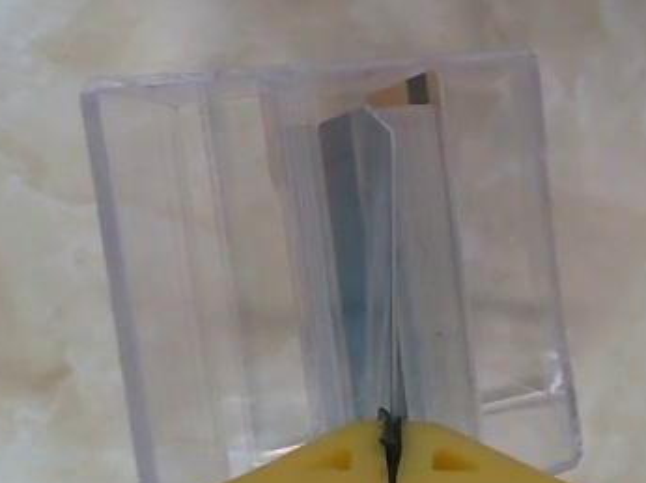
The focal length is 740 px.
> What distance is the point at column 223, row 209 from the camera at?
20.4 centimetres
> I'm wondering how far the point at column 275, row 51 is from the point at column 602, row 426.
15.4 centimetres
> Say which is nearer to the lens: the point at column 602, row 426 or the point at column 161, row 189.
the point at column 161, row 189
> Please give distance of the point at column 510, row 38 from the point at column 223, row 209.
9.9 centimetres
> is the point at column 365, row 448 closer than 3 centimetres to the camera
no
> Compute the depth of the point at column 221, row 347 in camera coordinates.
20.8 centimetres
> I want to know how far the point at column 275, row 51 is from the camera.
20.2 centimetres
